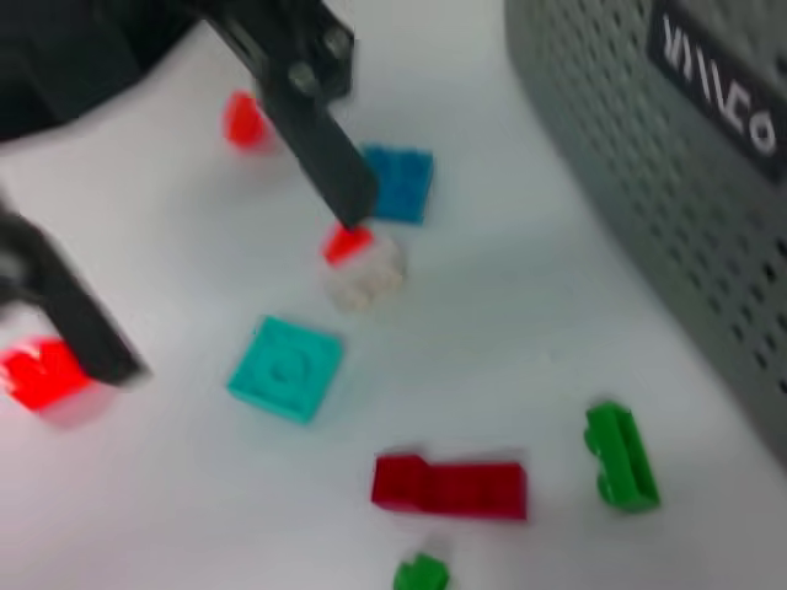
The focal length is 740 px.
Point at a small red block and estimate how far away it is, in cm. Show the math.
Location: (42, 375)
Endpoints: (32, 351), (56, 400)
Apparent size = sqrt((56 - 32)**2 + (400 - 351)**2) = 55 px
Actual size ~ 2.0 cm
Depth = focal length * actual size / apparent size = 740 * 2.0 / 55 = 26.9 cm
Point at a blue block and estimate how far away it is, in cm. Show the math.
Location: (288, 368)
Endpoints: (267, 410), (304, 328)
Apparent size = sqrt((304 - 267)**2 + (410 - 328)**2) = 90 px
Actual size ~ 3.4 cm
Depth = focal length * actual size / apparent size = 740 * 3.4 / 90 = 28.0 cm
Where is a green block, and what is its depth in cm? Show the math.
Location: (627, 484)
Endpoints: (599, 404), (635, 510)
Apparent size = sqrt((635 - 599)**2 + (510 - 404)**2) = 112 px
Actual size ~ 3.4 cm
Depth = focal length * actual size / apparent size = 740 * 3.4 / 112 = 22.5 cm
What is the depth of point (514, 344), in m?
0.28
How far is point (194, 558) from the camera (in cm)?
25.1
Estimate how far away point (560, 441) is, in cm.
25.6
